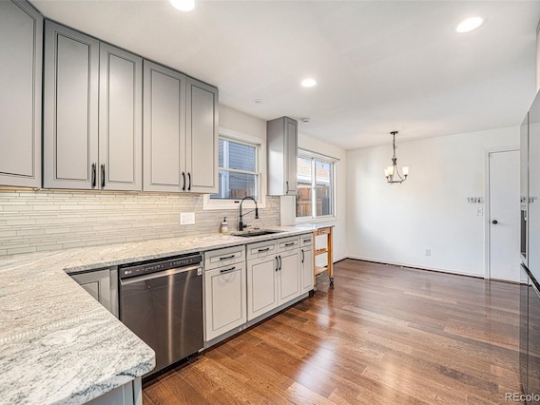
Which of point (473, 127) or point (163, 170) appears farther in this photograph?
point (473, 127)

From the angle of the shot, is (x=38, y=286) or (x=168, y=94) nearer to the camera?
(x=38, y=286)

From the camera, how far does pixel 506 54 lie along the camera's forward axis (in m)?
2.18

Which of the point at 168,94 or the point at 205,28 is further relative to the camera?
the point at 168,94

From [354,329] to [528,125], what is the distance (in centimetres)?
211

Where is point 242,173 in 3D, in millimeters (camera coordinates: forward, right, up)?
(3581, -367, 387)

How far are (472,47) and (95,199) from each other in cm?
317

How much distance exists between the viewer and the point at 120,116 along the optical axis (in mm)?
2029

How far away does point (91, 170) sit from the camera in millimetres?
1882

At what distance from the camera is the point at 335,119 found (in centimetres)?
380

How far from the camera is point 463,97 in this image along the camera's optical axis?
3.07m

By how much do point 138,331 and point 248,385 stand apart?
0.84 meters

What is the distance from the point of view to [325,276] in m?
4.62

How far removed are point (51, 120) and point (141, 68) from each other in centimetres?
80

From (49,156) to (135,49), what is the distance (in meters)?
1.03

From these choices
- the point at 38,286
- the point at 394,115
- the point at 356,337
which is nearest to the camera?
the point at 38,286

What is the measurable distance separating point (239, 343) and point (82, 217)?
1.69 metres

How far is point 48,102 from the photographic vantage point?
1673 mm

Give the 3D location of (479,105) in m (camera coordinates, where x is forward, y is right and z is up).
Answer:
(3.31, 2.52, 1.17)

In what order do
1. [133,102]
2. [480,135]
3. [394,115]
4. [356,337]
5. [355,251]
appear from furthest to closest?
1. [355,251]
2. [480,135]
3. [394,115]
4. [356,337]
5. [133,102]

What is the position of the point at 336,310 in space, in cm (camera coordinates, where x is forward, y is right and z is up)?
(313, 76, -125)

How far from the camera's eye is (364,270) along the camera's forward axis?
4912 mm

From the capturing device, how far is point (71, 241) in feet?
6.55
